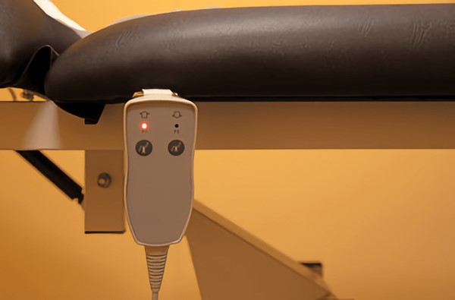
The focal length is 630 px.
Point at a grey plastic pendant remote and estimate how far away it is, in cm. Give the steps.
Pixel: (159, 165)
Endpoints: (158, 244), (161, 90)
Apparent size = √((161 - 158)² + (244 - 90)²) = 154 px
Actual size ≈ 15.3 cm
Depth = focal length · actual size / apparent size = 630 · 15.3 / 154 = 62.6 cm
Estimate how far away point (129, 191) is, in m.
0.625
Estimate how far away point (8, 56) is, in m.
0.637
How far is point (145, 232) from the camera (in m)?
0.633
